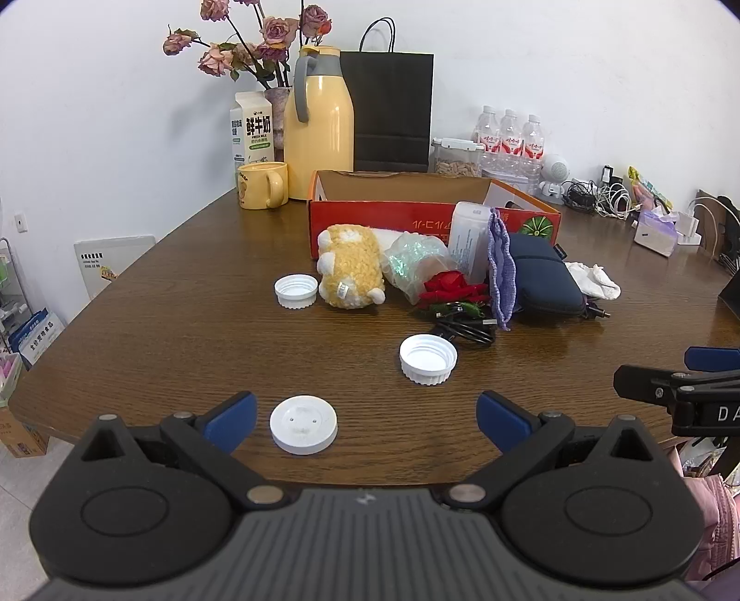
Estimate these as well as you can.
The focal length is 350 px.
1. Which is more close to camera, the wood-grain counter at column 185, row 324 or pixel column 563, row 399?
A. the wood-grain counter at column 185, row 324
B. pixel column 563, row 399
B
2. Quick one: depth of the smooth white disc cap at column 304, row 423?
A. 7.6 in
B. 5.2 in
A
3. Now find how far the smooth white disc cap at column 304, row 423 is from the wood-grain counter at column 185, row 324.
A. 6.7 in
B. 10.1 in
A
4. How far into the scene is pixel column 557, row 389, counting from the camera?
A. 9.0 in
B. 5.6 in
A
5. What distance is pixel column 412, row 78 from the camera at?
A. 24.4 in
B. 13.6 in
A
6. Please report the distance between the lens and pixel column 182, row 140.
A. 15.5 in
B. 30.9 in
B
